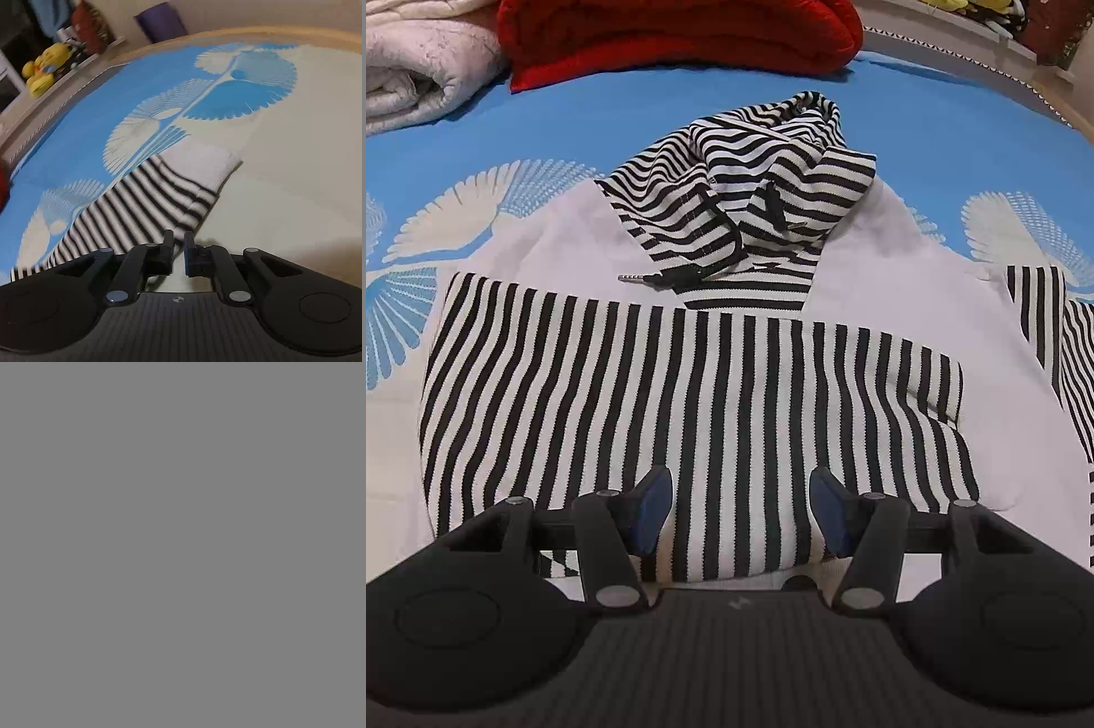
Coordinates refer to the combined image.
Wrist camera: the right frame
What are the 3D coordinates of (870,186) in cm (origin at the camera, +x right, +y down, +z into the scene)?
(11.5, -14.8, 31.1)

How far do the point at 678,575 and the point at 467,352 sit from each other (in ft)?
0.654

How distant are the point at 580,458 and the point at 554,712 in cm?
20.3

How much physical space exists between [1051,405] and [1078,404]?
0.057m

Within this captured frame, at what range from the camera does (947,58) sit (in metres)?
0.797

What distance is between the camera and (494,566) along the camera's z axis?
6.1cm

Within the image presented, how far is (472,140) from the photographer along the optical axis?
0.423 m

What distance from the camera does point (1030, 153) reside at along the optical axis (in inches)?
21.34

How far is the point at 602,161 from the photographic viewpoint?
392mm

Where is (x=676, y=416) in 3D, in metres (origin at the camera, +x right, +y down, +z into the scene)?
(-0.032, 0.031, 0.245)

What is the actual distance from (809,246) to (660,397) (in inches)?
7.09

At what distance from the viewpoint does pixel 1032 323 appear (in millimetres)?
300

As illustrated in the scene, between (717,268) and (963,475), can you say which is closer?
(963,475)

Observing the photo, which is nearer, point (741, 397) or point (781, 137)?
point (741, 397)

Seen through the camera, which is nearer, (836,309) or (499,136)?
(836,309)

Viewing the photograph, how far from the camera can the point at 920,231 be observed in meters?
0.340

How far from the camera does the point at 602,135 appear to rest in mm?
421
